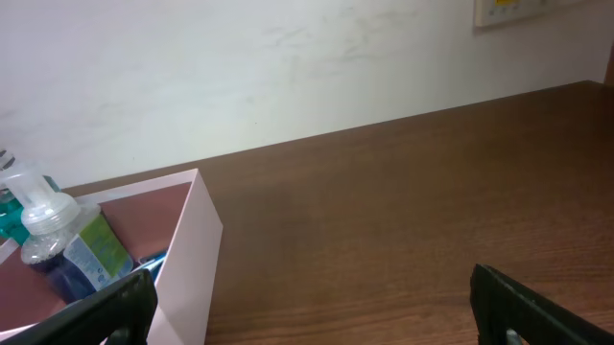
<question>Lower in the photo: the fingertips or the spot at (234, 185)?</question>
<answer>the fingertips</answer>
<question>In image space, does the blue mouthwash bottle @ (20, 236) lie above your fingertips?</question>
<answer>yes</answer>
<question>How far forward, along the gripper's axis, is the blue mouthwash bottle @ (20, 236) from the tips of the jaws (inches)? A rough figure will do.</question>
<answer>7 in</answer>
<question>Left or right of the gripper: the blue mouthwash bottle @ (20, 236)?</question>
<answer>left</answer>
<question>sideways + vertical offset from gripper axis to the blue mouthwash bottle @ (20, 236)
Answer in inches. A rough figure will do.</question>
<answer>left 11 in, then down 4 in</answer>
